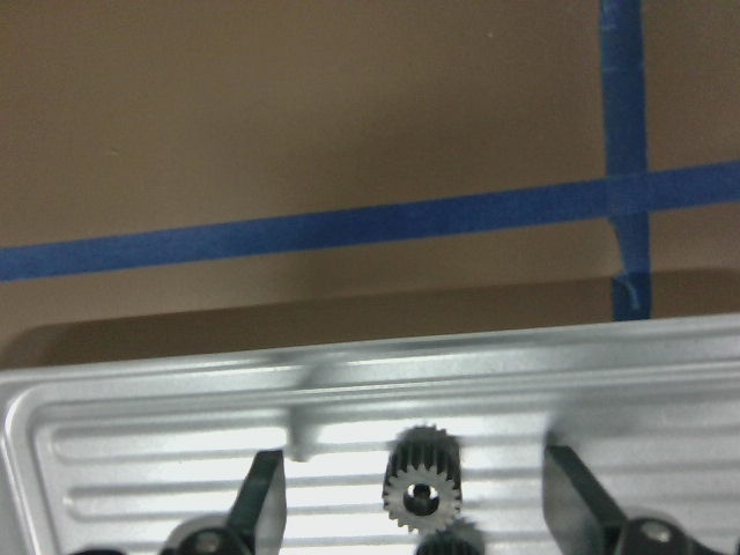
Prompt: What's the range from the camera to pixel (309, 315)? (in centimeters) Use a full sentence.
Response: Pixel (309, 315) appears at a camera distance of 15.3 cm.

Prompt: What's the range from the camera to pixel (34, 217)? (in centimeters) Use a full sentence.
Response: Pixel (34, 217) appears at a camera distance of 15.7 cm.

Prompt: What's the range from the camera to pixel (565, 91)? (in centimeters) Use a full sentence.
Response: Pixel (565, 91) appears at a camera distance of 13.4 cm.

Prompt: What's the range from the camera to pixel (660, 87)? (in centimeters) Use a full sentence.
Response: Pixel (660, 87) appears at a camera distance of 13.1 cm.

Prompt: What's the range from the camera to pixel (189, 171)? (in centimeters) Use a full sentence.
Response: Pixel (189, 171) appears at a camera distance of 14.9 cm.

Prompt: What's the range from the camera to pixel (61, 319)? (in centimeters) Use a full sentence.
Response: Pixel (61, 319) appears at a camera distance of 16.2 cm.

